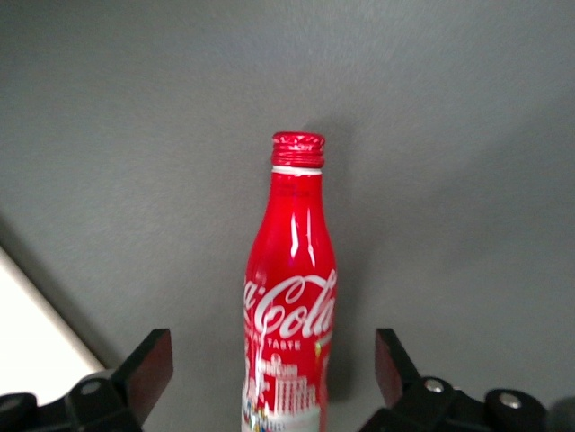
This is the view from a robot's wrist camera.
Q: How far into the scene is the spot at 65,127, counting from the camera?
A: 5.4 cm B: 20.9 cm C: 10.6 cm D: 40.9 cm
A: B
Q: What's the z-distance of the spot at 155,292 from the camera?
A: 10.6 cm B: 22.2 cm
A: B
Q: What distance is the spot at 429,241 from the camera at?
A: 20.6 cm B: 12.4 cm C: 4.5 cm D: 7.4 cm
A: A
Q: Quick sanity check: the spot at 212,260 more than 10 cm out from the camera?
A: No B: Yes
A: B
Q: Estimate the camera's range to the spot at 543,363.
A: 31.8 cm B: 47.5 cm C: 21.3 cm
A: C
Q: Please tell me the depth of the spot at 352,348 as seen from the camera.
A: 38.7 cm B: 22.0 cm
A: B
